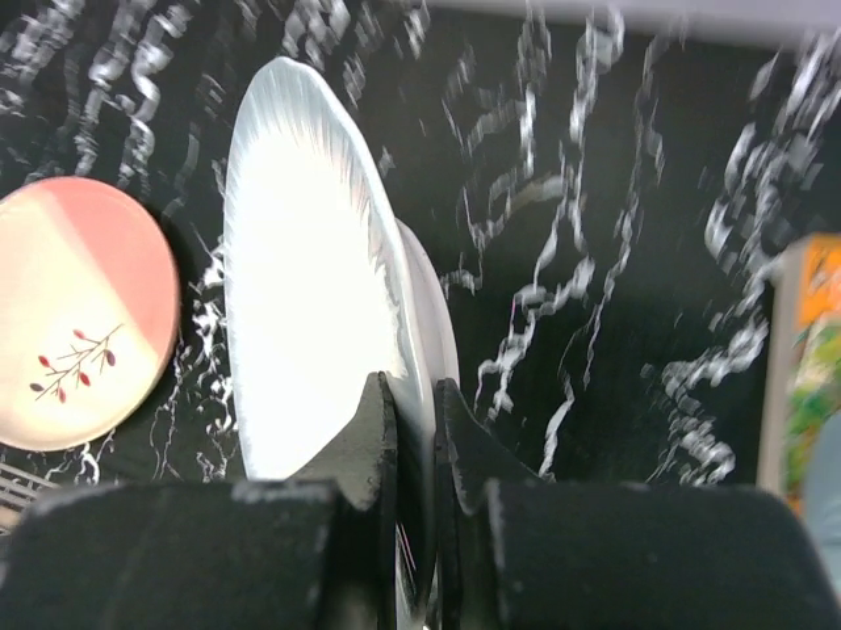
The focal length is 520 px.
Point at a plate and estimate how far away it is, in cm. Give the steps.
Pixel: (88, 281)
Edge pixels: (89, 180), (89, 440)
Size in pixels = 440 - 180 = 260 px
Actual size ≈ 19.9 cm
Depth = focal length × actual size / size in pixels = 520 × 19.9 / 260 = 39.8 cm
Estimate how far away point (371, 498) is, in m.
0.069
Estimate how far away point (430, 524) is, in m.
0.104
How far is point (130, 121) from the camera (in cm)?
41.3
